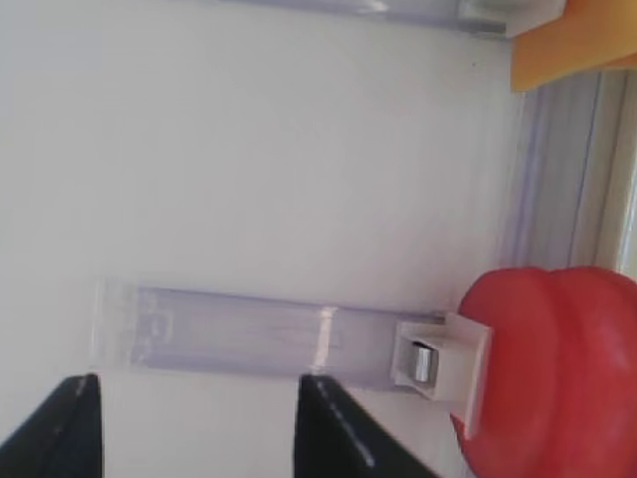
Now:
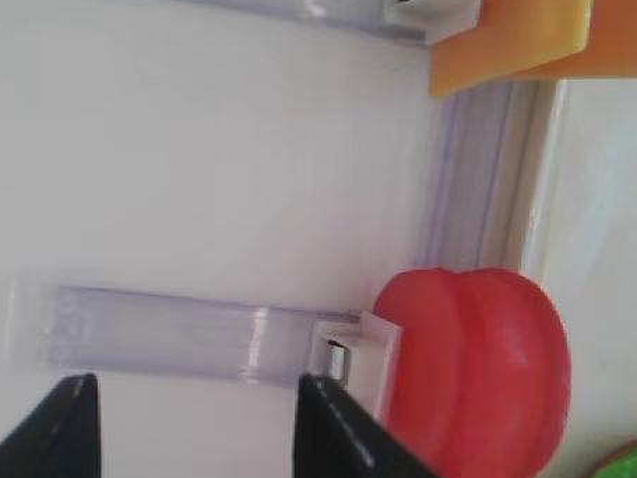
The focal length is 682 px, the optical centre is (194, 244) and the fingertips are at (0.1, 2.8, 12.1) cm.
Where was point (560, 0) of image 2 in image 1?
out of view
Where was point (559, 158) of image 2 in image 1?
out of view
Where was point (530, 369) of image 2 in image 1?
[631, 371]
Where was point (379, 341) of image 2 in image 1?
[467, 342]
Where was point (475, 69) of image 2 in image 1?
[562, 61]
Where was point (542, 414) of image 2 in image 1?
out of view
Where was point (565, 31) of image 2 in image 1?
out of view
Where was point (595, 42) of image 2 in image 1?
out of view
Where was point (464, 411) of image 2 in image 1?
[563, 415]
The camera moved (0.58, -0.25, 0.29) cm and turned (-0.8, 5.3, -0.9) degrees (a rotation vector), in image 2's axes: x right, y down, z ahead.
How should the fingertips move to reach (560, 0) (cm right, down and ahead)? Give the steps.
In image 1: out of view, so can't triangulate
Estimated depth ≈ 19.9 cm
Right of the camera = (x - centre x) · depth / focal length = (560 - 194) · 19.9 / 682 = 10.7 cm
Down from the camera = (y - centre y) · depth / focal length = (0 - 244) · 19.9 / 682 = -7.1 cm
From the fingertips = (right, down, depth) - fingertips = (10.7, -7.1, 19.9) - (0.1, 2.8, 12.1) = (10.6, -9.9, 7.8) cm
Between the fingers? no
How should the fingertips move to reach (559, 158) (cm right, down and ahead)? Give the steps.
In image 1: out of view, so can't triangulate
Estimated depth ≈ 29.9 cm
Right of the camera ≈ 15.8 cm
Down from the camera ≈ -3.7 cm
From the fingertips = (right, down, depth) - fingertips = (15.8, -3.7, 29.9) - (0.1, 2.8, 12.1) = (15.7, -6.5, 17.8) cm
Between the fingers? no
